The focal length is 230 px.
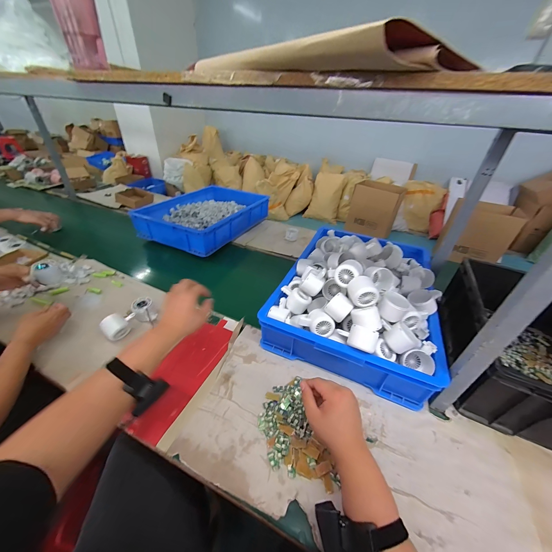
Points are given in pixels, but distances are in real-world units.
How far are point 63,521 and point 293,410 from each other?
2.908ft

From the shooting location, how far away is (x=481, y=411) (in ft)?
1.694

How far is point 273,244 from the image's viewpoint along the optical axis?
1.120 meters

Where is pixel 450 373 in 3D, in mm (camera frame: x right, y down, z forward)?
(348, 194, 468)

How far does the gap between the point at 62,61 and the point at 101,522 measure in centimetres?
116.5

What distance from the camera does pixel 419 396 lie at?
1.681 feet

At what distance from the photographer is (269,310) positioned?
0.598m

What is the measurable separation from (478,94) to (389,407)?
0.567m

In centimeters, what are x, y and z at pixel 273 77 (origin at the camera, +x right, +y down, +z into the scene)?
(-0.4, -28.5, 33.8)

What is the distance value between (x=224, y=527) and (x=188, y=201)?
4.660ft

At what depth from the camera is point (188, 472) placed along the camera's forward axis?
42.5cm

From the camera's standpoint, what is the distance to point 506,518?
38.6 centimetres

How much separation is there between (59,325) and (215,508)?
820 millimetres

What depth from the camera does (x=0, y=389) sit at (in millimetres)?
469

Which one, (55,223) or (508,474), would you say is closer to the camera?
(508,474)

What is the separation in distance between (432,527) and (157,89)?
872 millimetres

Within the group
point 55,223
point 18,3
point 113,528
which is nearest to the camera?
point 113,528

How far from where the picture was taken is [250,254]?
1061 mm

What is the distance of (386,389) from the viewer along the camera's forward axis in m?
0.531

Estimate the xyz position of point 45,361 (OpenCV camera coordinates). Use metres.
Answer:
(-0.572, 0.212, 0.581)

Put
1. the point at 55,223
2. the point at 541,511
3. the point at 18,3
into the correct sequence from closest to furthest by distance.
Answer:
1. the point at 541,511
2. the point at 18,3
3. the point at 55,223

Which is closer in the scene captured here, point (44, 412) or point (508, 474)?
point (44, 412)
